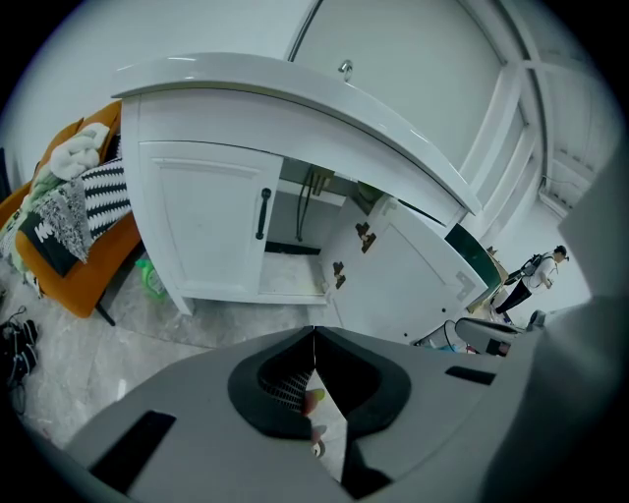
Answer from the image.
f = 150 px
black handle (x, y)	(262, 213)
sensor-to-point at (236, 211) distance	29 cm
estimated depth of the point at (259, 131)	20 cm
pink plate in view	no
